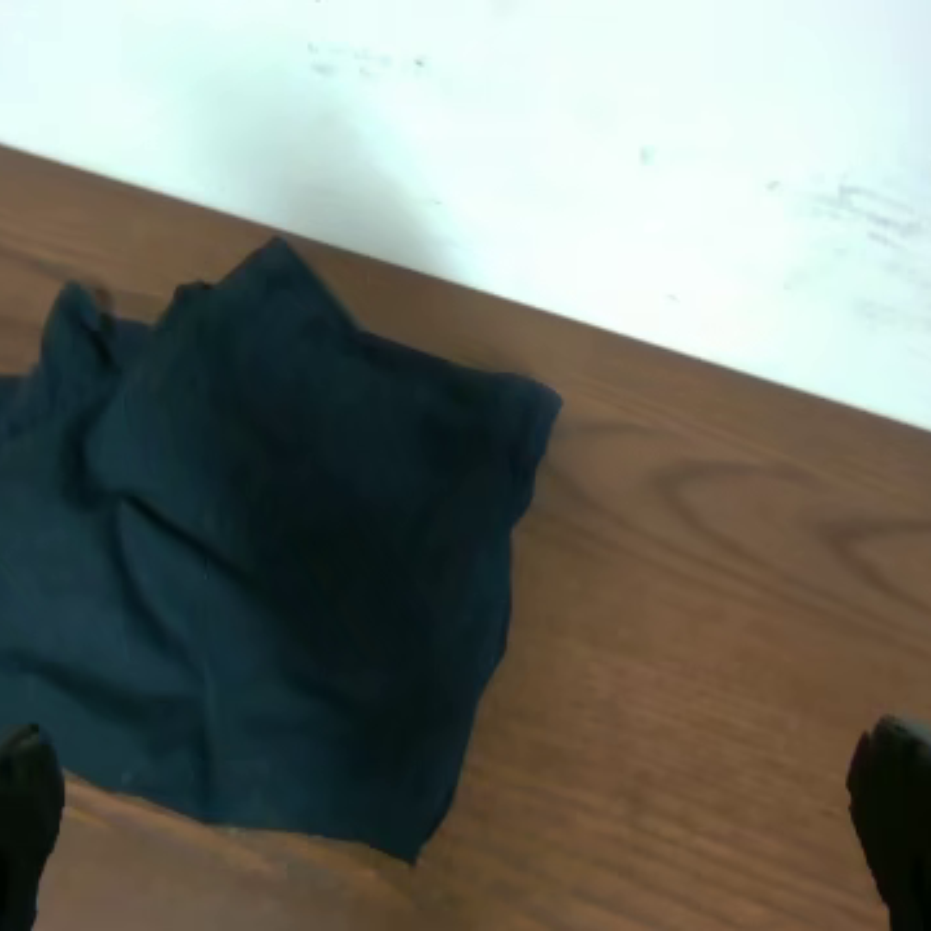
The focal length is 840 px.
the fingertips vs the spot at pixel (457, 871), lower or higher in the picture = higher
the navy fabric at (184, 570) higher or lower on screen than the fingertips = higher
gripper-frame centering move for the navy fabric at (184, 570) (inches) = 4.9 left / 5.4 down
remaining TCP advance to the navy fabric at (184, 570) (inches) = 9.8
